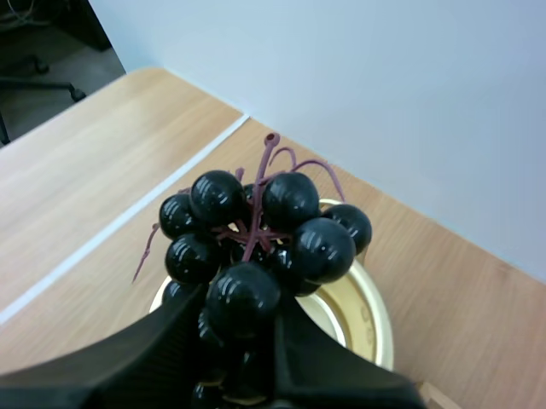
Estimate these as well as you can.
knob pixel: not in this picture
point (318, 235)/point (492, 203) closer to camera: point (318, 235)
distance from the grapes at (256, 243) to point (440, 92): 7.9 inches
nearest pick (point (458, 98), point (25, 117)): point (458, 98)
